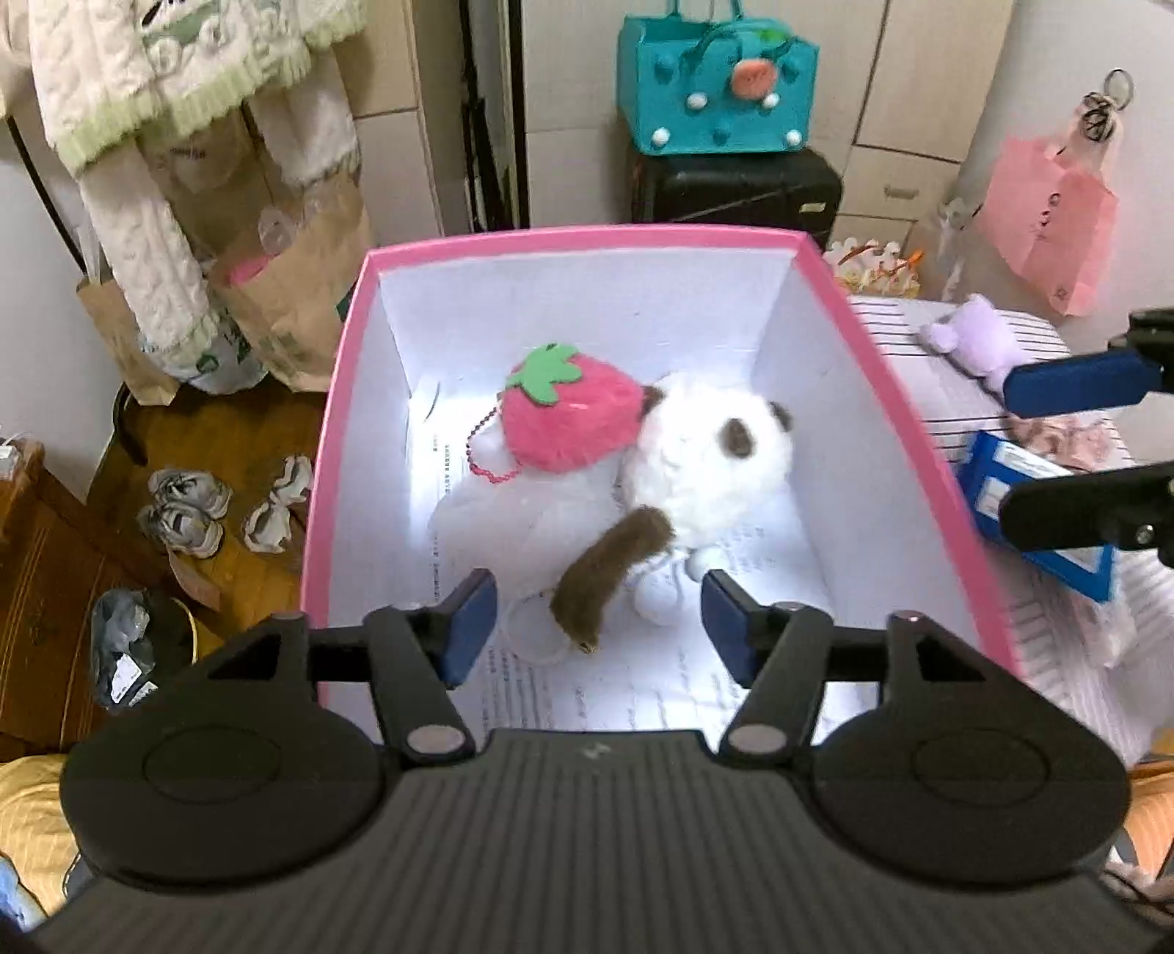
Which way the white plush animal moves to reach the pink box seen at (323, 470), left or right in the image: left.
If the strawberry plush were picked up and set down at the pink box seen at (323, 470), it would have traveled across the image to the left.
